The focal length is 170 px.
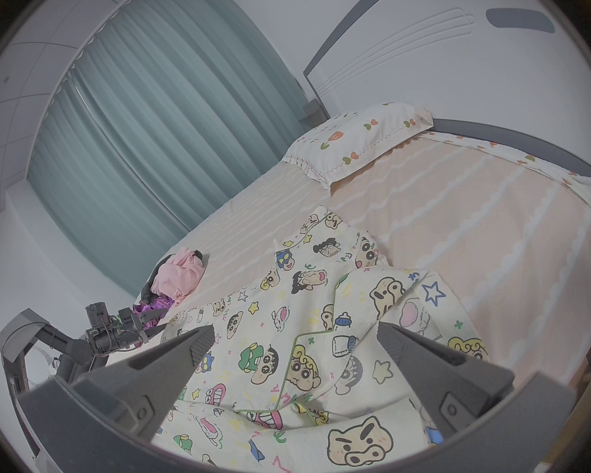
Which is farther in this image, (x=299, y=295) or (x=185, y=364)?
(x=299, y=295)

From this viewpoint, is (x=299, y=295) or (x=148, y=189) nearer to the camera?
(x=299, y=295)

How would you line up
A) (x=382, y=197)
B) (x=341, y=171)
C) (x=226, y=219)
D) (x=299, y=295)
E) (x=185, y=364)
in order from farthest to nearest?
1. (x=226, y=219)
2. (x=341, y=171)
3. (x=382, y=197)
4. (x=299, y=295)
5. (x=185, y=364)

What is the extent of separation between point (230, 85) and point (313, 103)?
2.306 ft

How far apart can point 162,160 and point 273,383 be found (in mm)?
1804

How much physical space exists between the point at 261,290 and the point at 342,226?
0.627 feet

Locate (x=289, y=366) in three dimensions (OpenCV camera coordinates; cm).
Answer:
(-0.5, 14.0, 15.9)

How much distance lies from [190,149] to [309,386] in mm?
1710

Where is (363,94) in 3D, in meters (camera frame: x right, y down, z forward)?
(0.294, -0.612, 0.595)

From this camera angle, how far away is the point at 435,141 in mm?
353

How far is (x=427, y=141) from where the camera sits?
14.61 inches

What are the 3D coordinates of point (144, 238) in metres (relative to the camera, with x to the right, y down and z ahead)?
(-1.641, 0.014, 1.516)

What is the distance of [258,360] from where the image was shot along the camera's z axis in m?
0.216

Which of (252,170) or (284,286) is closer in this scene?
(284,286)

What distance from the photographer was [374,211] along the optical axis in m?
0.307

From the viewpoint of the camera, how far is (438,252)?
0.607 ft

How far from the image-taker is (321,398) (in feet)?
0.448

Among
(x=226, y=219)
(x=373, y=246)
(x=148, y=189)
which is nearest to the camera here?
(x=373, y=246)

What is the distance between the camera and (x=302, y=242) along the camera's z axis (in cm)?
33.6

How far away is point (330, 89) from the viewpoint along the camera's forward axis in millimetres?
799

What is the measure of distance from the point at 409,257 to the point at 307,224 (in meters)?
0.212

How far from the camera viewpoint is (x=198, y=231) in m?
1.155

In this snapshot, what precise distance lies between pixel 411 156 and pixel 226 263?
1.933ft
